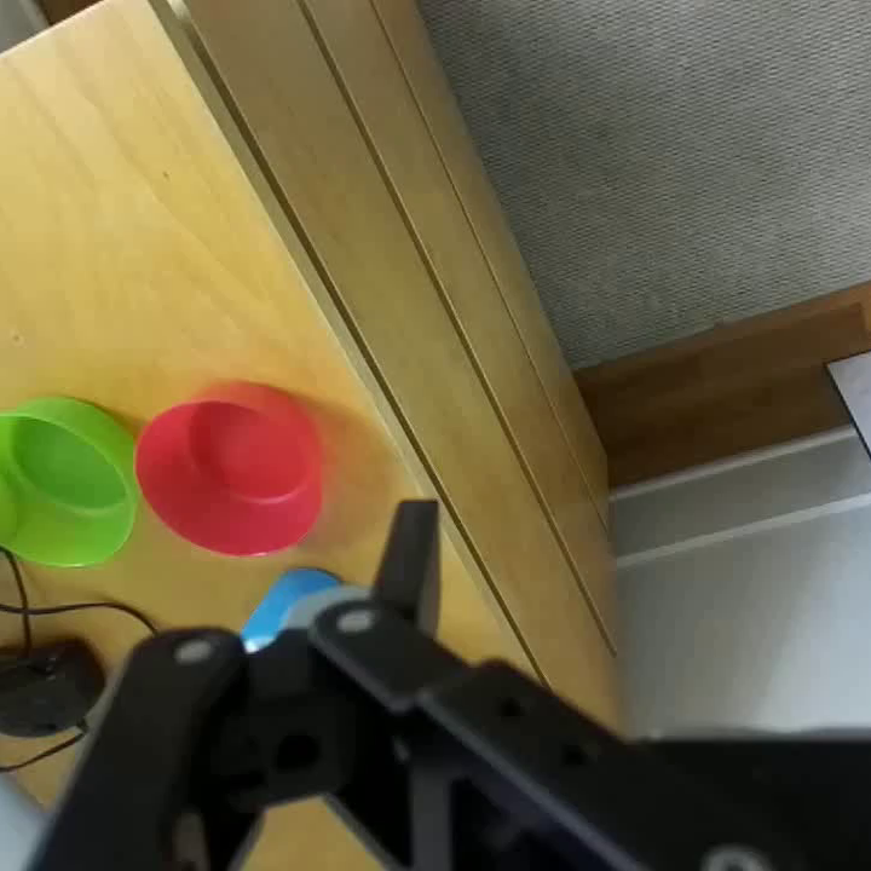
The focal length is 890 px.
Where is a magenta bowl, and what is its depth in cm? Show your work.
Location: (228, 471)
Edge pixels: (150, 505), (324, 444)
Span in the image = √((324 − 150)² + (505 − 444)²) = 184 px
Real span ≈ 11.7 cm
Depth = focal length × real span ÷ span in the image = 890 × 11.7 ÷ 184 = 56.6 cm
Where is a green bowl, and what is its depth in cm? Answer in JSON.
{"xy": [44, 480], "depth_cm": 61.8}
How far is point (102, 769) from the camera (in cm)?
8.8
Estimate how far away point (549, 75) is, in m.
1.178
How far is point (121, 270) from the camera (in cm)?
53.2
